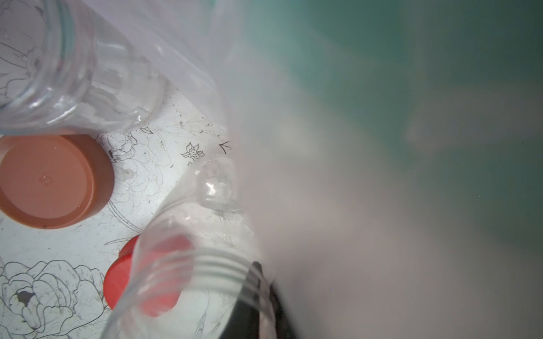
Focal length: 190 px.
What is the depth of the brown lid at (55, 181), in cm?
15.1
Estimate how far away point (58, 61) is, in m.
0.078
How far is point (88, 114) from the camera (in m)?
0.104
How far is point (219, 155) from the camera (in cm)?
19.0
